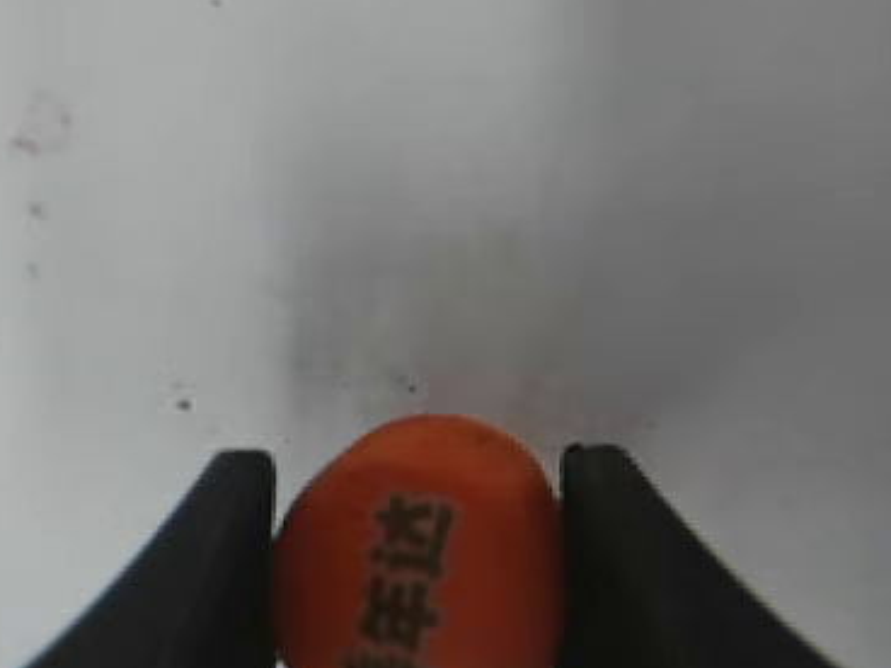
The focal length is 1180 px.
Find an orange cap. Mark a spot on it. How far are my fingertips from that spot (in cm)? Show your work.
Where the fingertips would meet: pixel (421, 545), depth: about 12.1 cm
Orange cap: pixel (417, 586), depth: about 10.4 cm
Ahead = object depth - fingertip depth = 10.4 - 12.1 = -1.7 cm
Right of the fingertips: about 0.0 cm
Down from the fingertips: about 0.0 cm
Total distance = sqrt(ahead^2 + right^2 + down^2) = sqrt((-1.7)^2 + 0.0^2 + 0.0^2) = 1.7 cm
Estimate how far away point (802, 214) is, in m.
0.121
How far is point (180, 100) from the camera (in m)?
0.129
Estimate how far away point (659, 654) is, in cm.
8.1
